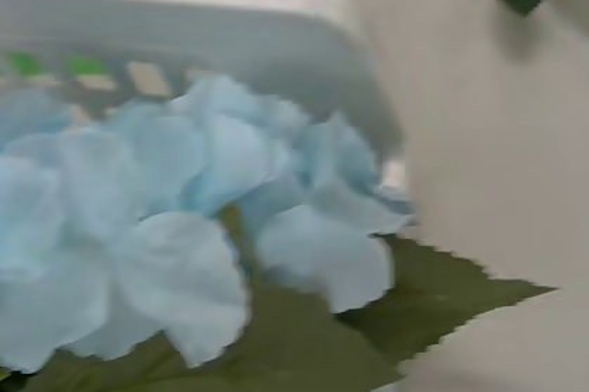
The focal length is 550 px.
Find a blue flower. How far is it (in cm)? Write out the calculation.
Pixel: (104, 274)
Edge pixels: (117, 136), (124, 352)
Span in pixels = √((124 - 117)² + (352 - 136)²) = 216 px
Actual span ≈ 5.7 cm
Depth = focal length × actual span / span in pixels = 550 × 5.7 / 216 = 14.5 cm
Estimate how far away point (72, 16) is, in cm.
19.8
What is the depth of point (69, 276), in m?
0.129
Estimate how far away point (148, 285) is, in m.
0.136
